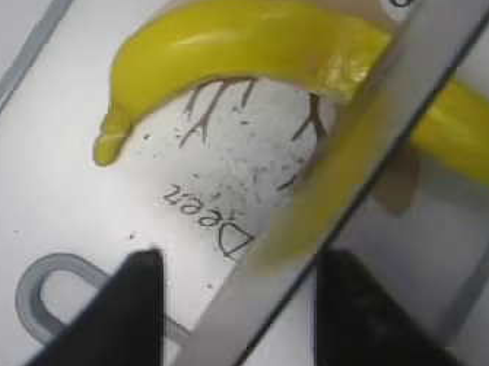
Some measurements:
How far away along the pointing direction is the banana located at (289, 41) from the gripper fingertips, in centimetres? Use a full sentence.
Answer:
The gripper's remaining advance to be level with the banana located at (289, 41) is 17.4 cm.
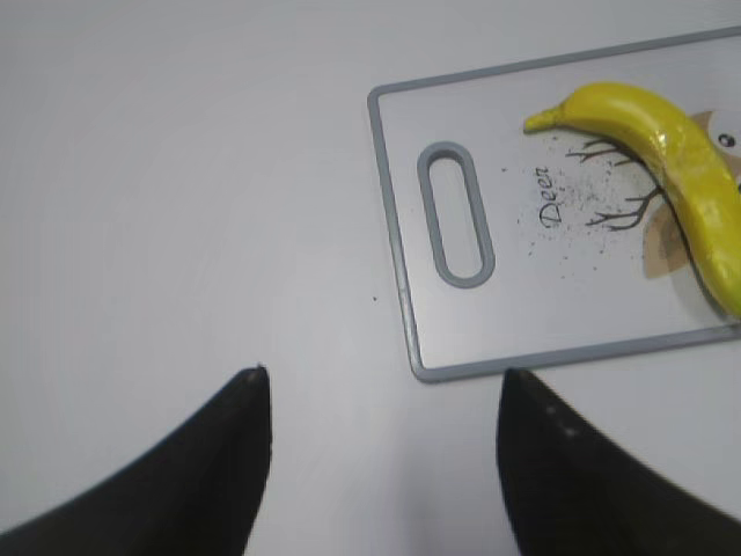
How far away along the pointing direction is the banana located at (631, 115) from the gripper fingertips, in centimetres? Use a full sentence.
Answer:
The gripper's remaining advance to be level with the banana located at (631, 115) is 28.3 cm.
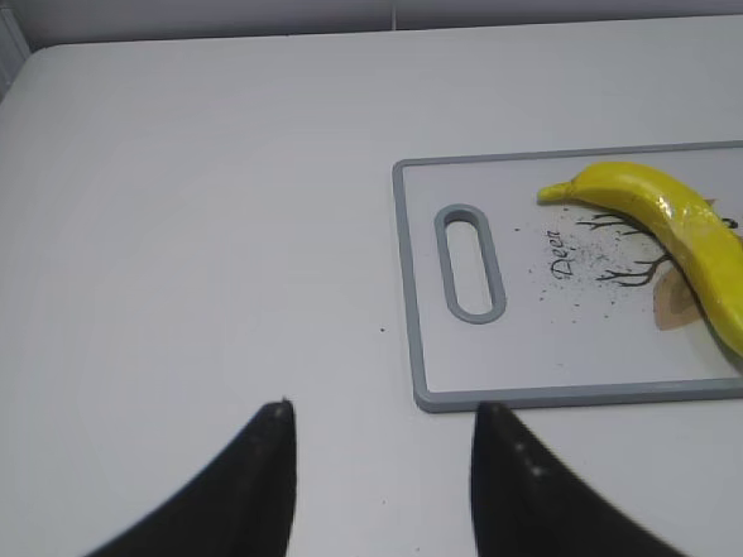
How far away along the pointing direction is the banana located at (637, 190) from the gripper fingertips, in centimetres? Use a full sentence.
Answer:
The gripper's remaining advance to be level with the banana located at (637, 190) is 33.6 cm.
